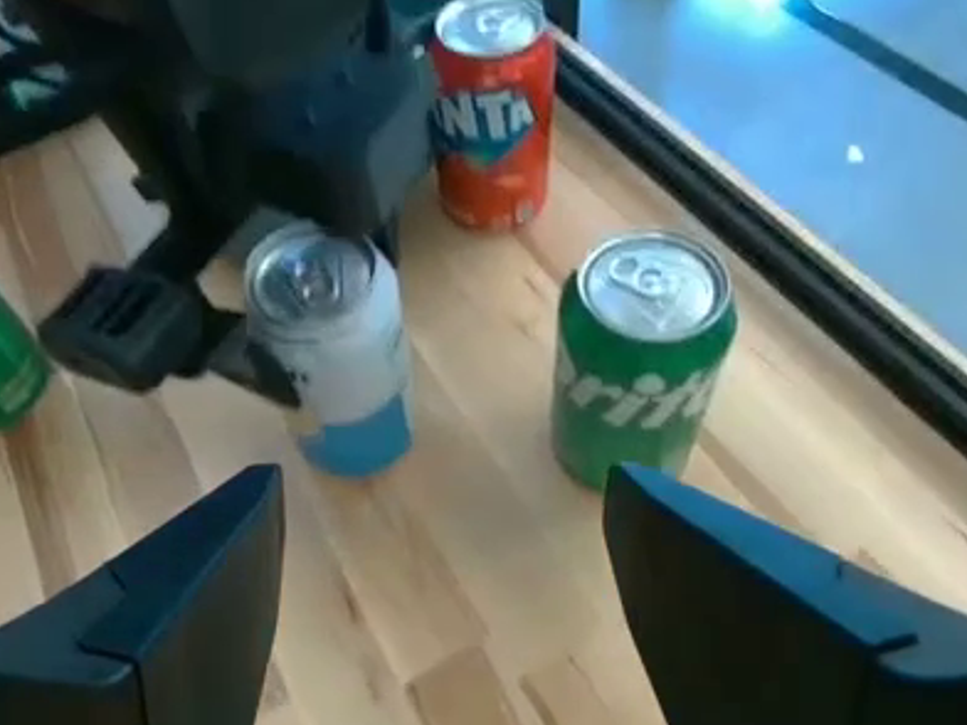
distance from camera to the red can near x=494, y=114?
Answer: 40.4 centimeters
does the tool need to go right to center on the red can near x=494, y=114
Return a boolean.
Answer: True
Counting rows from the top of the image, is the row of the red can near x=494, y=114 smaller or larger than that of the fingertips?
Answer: Smaller
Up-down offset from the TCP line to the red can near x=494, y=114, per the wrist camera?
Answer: 2.9 centimeters up
